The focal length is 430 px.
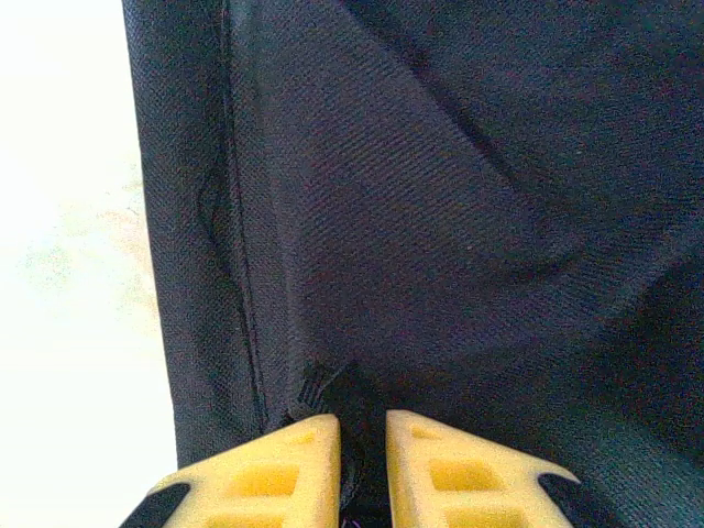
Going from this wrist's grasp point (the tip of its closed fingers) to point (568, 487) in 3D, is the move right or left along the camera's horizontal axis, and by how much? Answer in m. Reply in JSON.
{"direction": "right", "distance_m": 0.028}

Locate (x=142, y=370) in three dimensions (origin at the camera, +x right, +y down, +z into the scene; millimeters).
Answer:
(-91, 45, 182)

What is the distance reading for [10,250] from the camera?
182 mm

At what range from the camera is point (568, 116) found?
10.0 cm

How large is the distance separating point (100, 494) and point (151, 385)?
5.0cm

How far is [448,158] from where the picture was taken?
0.095m

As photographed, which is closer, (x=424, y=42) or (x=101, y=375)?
(x=424, y=42)

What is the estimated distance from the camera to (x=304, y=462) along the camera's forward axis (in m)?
0.069

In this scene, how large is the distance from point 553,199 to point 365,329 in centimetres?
5.3

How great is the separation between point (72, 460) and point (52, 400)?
2.7cm

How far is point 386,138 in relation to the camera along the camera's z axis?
9.5 centimetres

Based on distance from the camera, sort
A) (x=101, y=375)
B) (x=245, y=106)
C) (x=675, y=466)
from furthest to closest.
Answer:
1. (x=101, y=375)
2. (x=245, y=106)
3. (x=675, y=466)

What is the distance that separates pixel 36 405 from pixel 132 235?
8.2cm

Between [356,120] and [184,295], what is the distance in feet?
0.233

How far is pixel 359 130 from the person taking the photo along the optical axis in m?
0.096

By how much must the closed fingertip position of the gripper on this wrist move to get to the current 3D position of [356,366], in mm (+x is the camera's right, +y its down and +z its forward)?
(-1, -12, 10)

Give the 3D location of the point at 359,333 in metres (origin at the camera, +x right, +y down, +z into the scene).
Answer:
(0.001, 0.016, 0.102)

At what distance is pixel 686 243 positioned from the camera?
9.5 centimetres

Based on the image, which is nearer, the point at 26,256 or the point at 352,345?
the point at 352,345

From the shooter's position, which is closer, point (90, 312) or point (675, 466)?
point (675, 466)

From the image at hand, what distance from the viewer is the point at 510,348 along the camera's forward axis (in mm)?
98

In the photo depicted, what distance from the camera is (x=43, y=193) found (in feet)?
0.602

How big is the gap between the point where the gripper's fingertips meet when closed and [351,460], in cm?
1.0

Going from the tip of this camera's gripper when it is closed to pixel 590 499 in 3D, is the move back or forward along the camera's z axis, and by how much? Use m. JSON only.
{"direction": "back", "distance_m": 0.036}

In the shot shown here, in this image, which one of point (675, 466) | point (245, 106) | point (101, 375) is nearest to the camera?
point (675, 466)

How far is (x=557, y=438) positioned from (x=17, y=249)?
8.48 inches

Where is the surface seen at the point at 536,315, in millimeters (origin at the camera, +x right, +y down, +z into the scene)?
(41, 12, 97)
